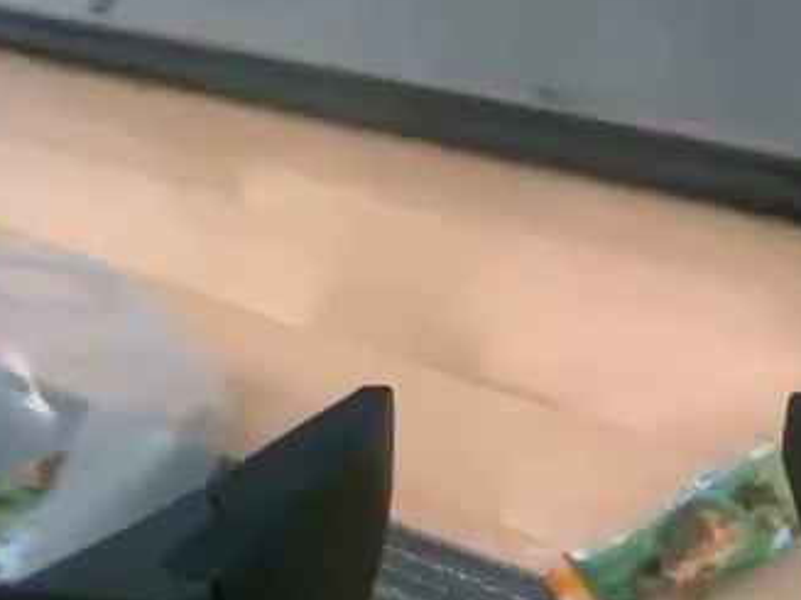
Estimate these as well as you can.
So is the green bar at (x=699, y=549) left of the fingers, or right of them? right
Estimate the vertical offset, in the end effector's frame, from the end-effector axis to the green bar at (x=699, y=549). down 0.108 metres
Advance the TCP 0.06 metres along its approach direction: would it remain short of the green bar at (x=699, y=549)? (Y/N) Y
